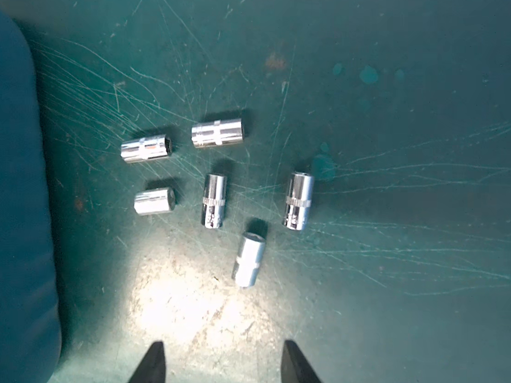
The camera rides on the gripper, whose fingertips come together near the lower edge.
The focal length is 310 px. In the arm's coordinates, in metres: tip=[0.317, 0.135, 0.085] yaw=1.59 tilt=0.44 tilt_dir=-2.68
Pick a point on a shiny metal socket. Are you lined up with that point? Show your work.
Shiny metal socket: at (300, 189)
Spot straight below the gripper: (241, 290)
Offset right in the picture ≈ 0.028 m
Offset up in the picture ≈ 0.049 m
Picture right, in the arm's axes = (cos(yaw), sin(yaw)) = (cos(1.59), sin(1.59)) = (-0.019, 1.000)
Picture up, in the arm's axes = (-sin(yaw), cos(yaw)) = (-1.000, -0.019)
Move = offset right · picture right + offset up · picture up = 0.028 · (-0.019, 1.000) + 0.049 · (-1.000, -0.019) = (-0.050, 0.027) m
Target = tip + move = (0.317, 0.135) + (-0.050, 0.027) = (0.267, 0.162) m
Length of the move = √((-0.050)² + 0.027²) = 0.057 m
Lined up (within 0.02 m)? 0.057 ≥ 0.02, so no
